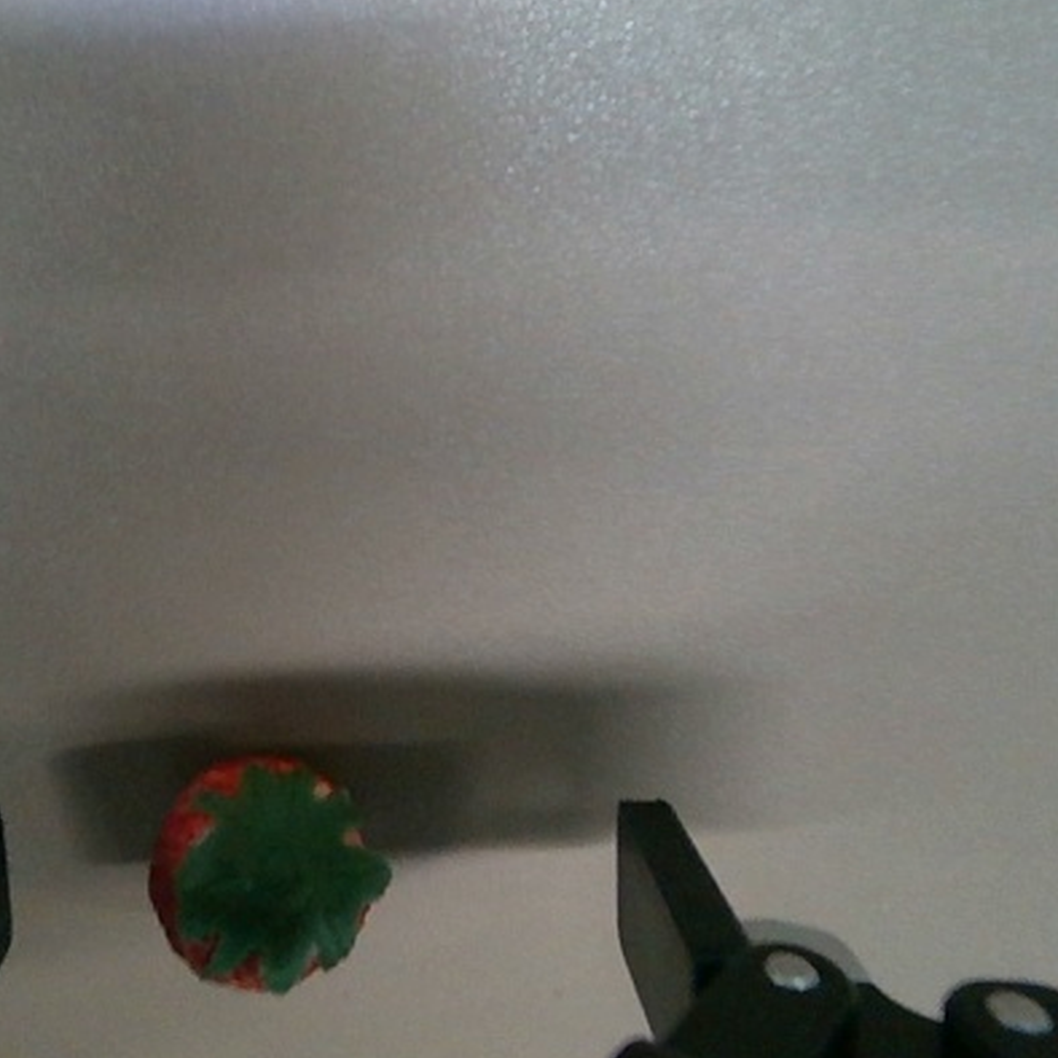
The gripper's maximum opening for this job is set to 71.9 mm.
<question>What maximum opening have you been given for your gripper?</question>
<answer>The maximum opening is set to 71.9 mm.</answer>
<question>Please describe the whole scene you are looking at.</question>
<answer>A red strawberry with a green leafy top sits on a plain, pale greyish surface, toward the lower left of the view. Parts of my black gripper show at the left edge and lower right, and a dark shadow falls across the surface behind the strawberry. The rest of the surface is empty, with a soft shine near the top.</answer>
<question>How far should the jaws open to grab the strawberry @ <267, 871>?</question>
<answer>It measures about 3.0 cm.</answer>
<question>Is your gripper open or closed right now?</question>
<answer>My gripper is open.</answer>
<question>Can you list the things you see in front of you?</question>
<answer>A strawberry and black gripper fingers.</answer>
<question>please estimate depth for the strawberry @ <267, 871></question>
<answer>Roughly 14.0 cm from the viewpoint.</answer>
